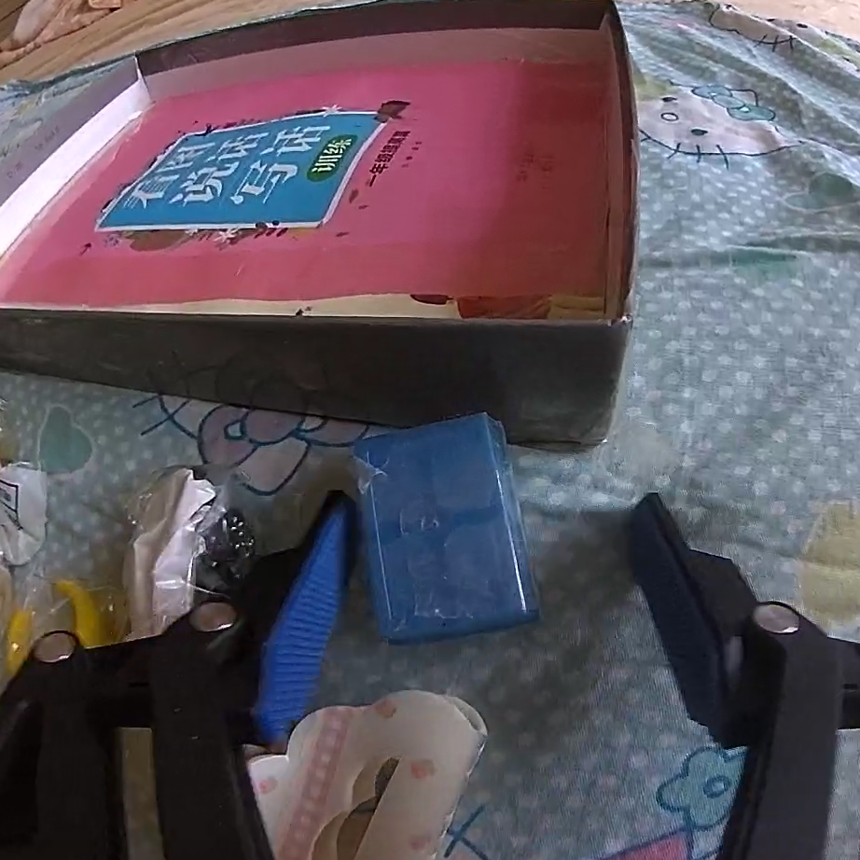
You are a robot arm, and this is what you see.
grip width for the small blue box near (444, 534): 3.0 cm
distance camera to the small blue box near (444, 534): 10.2 cm
